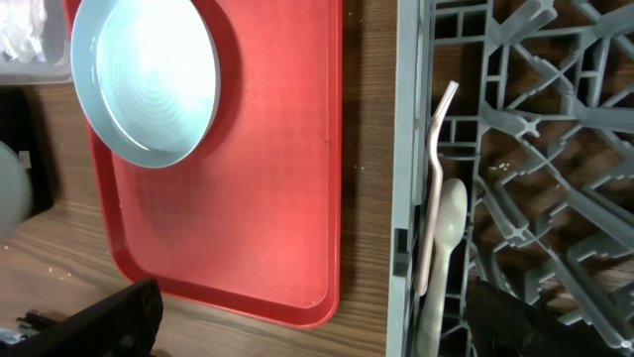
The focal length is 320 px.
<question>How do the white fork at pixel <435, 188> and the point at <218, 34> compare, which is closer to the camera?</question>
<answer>It looks like the white fork at pixel <435, 188> is nearer.</answer>
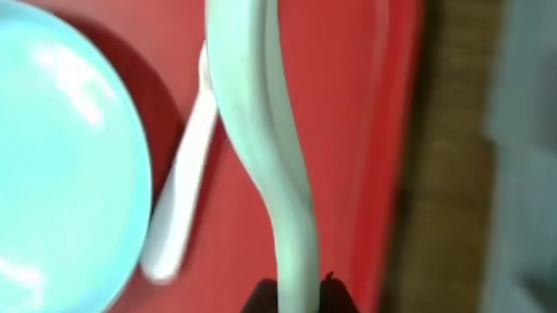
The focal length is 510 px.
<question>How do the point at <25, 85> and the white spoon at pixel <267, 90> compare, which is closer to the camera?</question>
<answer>It looks like the white spoon at pixel <267, 90> is nearer.</answer>
